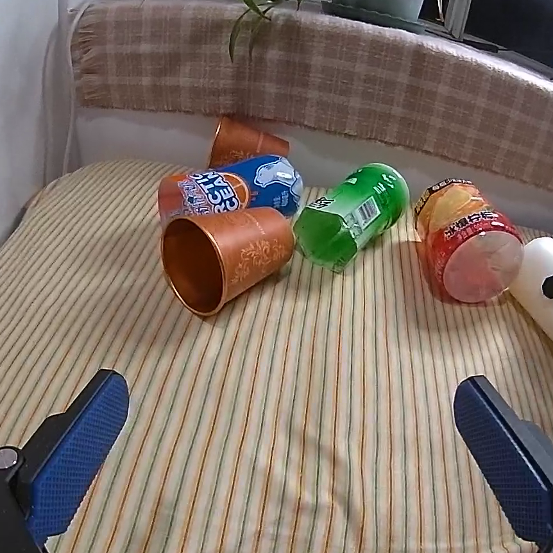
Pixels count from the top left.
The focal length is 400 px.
Comparing the striped cloth at pixel column 440, row 97 with the orange cup at pixel column 201, row 271, the object at greater depth is the striped cloth.
The range from the camera to the green can at pixel column 337, row 225 is 31.5 centimeters.
Measured across, the orange cup at pixel column 201, row 271 comes to 6.0 centimeters.
Measured end to end, the orange cup at pixel column 201, row 271 is approximately 10.0 centimeters.
The physical width of the green can at pixel column 337, row 225 comes out to 5.6 centimeters.
